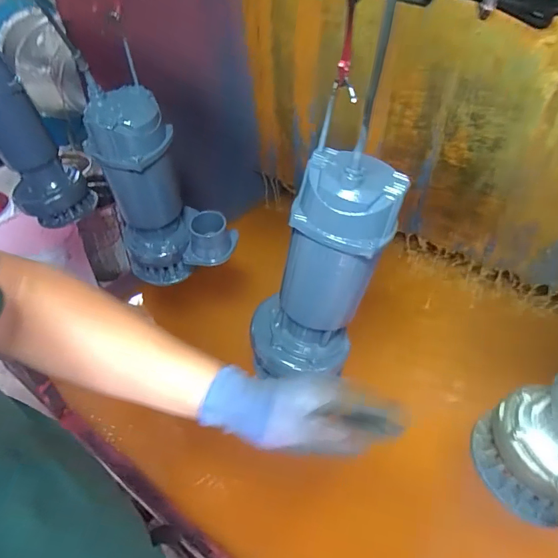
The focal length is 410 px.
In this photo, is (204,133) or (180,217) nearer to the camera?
(180,217)

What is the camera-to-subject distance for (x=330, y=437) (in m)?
0.374

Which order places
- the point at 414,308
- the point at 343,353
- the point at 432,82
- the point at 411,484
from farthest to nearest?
the point at 414,308, the point at 411,484, the point at 432,82, the point at 343,353

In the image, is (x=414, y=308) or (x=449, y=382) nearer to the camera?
(x=449, y=382)

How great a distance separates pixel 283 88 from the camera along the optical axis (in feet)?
4.608

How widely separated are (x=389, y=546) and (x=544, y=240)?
0.932 m

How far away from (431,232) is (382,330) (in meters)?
0.376

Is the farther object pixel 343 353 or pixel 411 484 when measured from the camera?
pixel 411 484

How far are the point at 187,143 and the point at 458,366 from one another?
51.20 inches

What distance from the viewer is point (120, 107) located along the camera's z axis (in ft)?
2.256

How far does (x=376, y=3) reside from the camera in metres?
1.033

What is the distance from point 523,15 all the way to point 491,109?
0.833 meters

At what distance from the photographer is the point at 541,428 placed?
53.0cm

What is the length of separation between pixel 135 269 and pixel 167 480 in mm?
681

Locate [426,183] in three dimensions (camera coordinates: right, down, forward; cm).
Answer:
(45.6, -29.3, 127.5)

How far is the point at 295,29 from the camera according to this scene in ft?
3.930

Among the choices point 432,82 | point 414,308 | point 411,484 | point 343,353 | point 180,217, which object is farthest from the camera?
point 414,308

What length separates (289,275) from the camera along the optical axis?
0.568 metres

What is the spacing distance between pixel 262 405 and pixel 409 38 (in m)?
1.179

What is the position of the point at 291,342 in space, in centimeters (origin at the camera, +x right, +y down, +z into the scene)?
(2.0, 10.0, 65.6)

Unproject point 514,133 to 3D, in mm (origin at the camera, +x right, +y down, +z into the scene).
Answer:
(599, -370, 1049)

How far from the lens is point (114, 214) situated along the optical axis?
1.565m

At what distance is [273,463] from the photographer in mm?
1257
